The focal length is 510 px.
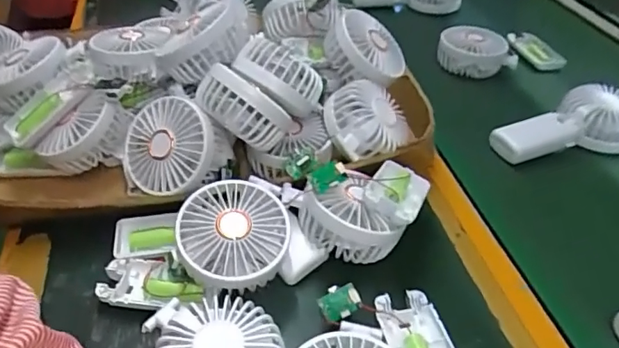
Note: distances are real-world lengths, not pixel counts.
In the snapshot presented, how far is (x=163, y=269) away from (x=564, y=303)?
0.62 metres

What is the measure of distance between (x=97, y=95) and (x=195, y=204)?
6.33 inches

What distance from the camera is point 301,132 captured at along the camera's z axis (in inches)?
19.71

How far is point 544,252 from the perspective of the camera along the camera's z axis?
2.535ft

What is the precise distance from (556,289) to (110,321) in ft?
2.13

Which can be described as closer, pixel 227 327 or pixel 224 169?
pixel 227 327

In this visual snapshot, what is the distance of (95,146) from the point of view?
17.73 inches

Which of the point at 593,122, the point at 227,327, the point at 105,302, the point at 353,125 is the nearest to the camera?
the point at 227,327

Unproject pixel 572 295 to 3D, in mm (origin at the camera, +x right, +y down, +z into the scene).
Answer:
(382, 176, 774)

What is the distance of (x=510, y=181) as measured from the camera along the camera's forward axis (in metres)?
0.77

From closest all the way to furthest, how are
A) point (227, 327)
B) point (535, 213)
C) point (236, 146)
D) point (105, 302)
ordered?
point (227, 327), point (105, 302), point (236, 146), point (535, 213)

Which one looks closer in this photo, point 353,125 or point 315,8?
point 353,125

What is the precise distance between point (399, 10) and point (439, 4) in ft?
0.23

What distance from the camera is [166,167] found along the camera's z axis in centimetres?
43.9

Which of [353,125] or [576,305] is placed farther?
[576,305]

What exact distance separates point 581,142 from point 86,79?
53.2cm

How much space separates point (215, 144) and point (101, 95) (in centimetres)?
12.2

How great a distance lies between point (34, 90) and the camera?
1.561 ft

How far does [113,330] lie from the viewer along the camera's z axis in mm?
378

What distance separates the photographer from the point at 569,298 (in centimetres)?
77.4

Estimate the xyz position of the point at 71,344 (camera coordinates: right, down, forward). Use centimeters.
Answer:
(-15.2, 10.9, 31.8)

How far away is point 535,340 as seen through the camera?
15.35 inches

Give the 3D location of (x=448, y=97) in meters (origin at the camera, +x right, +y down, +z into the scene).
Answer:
(0.194, -0.108, 0.723)
